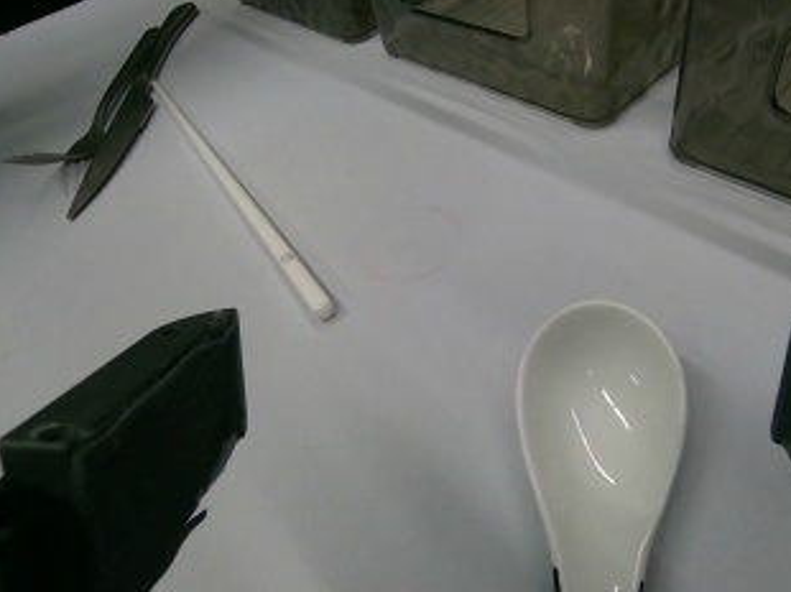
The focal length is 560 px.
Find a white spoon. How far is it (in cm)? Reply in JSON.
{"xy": [603, 401], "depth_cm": 15.0}
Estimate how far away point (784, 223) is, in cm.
18.5
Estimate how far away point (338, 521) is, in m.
0.149
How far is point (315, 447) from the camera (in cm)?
16.5
